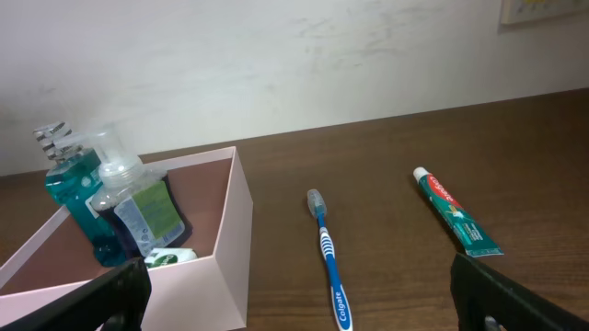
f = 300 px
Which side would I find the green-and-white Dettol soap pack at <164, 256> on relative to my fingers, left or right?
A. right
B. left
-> B
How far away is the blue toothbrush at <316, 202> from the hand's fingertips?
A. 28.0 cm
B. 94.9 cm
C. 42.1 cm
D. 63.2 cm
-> A
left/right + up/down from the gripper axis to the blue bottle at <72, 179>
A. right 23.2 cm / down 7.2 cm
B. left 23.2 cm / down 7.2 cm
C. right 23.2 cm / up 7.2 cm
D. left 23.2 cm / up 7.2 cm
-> B
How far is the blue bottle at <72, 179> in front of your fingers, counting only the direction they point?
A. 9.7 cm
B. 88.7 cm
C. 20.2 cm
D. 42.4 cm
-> C
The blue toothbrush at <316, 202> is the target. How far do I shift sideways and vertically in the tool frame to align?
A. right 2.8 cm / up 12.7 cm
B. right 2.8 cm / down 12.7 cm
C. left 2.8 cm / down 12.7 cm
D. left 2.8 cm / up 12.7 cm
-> B
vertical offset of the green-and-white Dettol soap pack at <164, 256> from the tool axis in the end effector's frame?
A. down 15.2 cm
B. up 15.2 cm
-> A
